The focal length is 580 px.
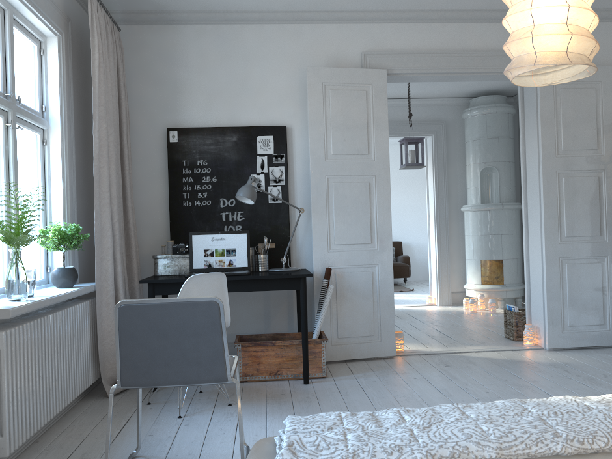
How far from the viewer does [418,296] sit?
356 inches

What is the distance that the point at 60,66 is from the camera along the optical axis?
3.73 meters

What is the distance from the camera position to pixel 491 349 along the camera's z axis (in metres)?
4.86

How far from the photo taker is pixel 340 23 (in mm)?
4742

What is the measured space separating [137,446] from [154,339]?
779mm

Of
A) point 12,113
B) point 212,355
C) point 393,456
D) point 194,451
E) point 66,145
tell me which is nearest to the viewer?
point 393,456

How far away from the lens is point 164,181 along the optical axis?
4628mm

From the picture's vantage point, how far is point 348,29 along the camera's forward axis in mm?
4751

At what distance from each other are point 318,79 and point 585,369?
2.93 m

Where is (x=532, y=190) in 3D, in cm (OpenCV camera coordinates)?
(195, -34, 498)

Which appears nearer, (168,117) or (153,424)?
(153,424)

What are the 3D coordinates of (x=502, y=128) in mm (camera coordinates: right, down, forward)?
(2512, -1287, 7369)

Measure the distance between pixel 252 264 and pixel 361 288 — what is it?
0.89m

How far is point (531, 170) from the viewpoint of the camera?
498 cm

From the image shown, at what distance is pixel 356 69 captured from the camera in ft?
15.2

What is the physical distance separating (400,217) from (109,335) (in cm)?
874

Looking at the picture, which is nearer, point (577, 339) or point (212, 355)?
point (212, 355)

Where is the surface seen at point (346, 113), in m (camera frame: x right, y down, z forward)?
(0.32, -0.92, 4.61)

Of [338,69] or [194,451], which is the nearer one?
[194,451]

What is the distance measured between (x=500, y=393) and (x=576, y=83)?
2.74 meters

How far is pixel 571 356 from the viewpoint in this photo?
4543 millimetres

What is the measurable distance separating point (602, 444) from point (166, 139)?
13.3ft

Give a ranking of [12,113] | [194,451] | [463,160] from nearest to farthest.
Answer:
[194,451], [12,113], [463,160]
